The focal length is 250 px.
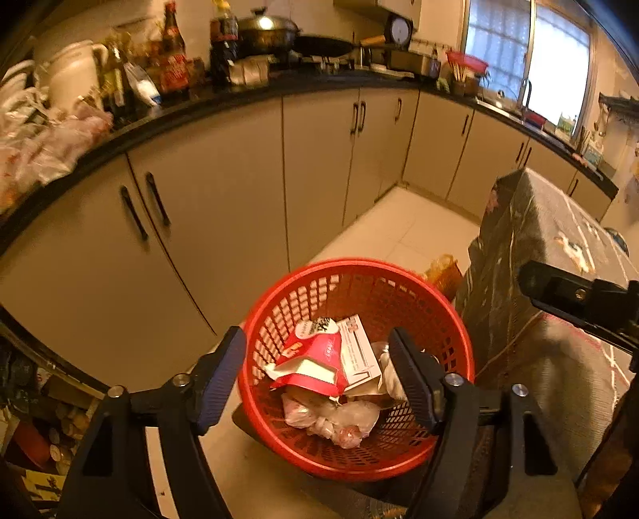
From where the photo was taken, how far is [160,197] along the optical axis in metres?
0.40

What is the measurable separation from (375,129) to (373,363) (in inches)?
41.20

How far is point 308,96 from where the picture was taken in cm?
56.6

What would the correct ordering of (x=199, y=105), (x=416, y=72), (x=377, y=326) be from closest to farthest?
(x=377, y=326), (x=199, y=105), (x=416, y=72)

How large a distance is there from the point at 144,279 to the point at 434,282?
0.97 m

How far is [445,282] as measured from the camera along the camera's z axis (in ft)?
2.99

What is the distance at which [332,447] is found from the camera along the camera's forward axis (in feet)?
0.65

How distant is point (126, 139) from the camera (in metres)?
0.28

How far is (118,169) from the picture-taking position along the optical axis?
29.7cm

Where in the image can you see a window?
(559,60)

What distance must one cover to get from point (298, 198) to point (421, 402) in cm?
78.4

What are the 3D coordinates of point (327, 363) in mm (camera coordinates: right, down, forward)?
(9, 87, 204)

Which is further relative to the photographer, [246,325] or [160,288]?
[160,288]

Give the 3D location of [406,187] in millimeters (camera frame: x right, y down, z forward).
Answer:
(648, -561, 1645)

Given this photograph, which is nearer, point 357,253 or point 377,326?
point 377,326

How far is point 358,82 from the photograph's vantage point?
687 millimetres

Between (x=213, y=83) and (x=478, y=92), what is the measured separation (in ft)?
6.03

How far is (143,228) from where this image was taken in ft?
1.28
